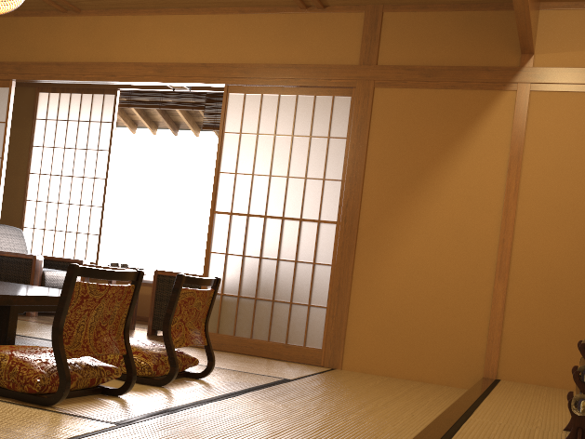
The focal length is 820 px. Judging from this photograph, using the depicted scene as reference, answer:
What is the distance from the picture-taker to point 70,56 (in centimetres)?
653

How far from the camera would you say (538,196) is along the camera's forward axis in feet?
17.6

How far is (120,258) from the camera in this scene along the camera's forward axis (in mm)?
14965

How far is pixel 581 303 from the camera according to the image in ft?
17.1

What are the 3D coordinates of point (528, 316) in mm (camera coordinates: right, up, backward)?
(1482, -616, -5301)

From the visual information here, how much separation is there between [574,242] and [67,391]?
348cm

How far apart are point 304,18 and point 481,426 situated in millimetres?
3573

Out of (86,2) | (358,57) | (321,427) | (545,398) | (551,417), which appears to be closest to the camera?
(321,427)

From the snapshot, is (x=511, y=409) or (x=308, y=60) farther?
(x=308, y=60)

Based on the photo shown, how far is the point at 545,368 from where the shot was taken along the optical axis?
5.24 m

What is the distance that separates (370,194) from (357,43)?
106 cm

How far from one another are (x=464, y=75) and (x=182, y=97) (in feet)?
11.2

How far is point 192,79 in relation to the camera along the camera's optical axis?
20.3ft

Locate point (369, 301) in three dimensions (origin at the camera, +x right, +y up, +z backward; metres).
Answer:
(0.52, -0.56, -5.61)

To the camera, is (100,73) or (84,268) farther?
(100,73)

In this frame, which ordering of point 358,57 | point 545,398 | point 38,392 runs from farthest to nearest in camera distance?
point 358,57, point 545,398, point 38,392

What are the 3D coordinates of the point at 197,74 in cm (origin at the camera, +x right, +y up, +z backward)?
(-71, 107, -616)

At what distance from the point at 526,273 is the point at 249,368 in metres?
1.85

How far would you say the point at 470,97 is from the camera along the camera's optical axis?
18.2 feet

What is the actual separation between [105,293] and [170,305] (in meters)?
0.68

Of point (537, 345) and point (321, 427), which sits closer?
point (321, 427)

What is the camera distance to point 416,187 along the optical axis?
560cm

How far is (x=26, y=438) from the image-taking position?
2.44 meters
